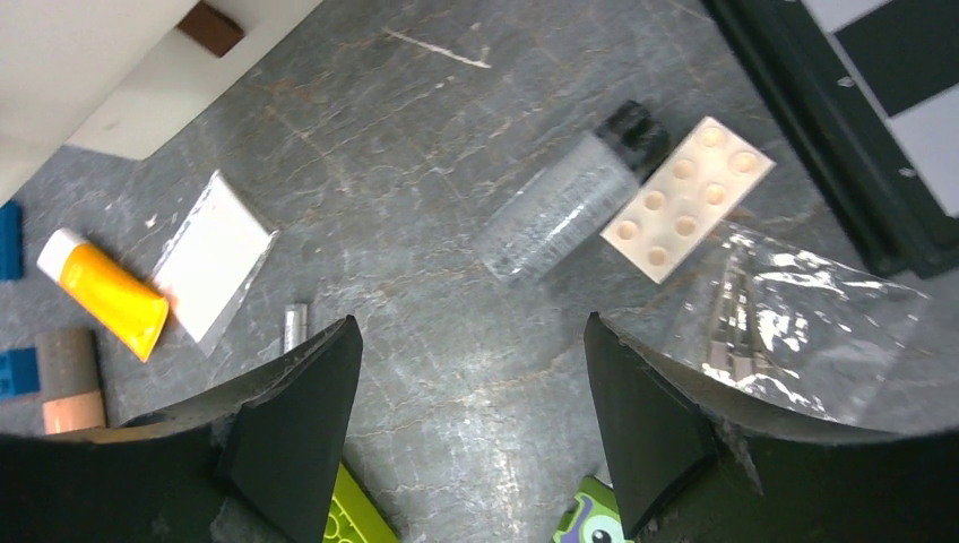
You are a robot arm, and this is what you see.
Question: How wide should I open the fingers to get around the orange tube located at (131,310)? Reply in plain English.
Answer: The true width of the orange tube located at (131,310) is 3.7 cm.

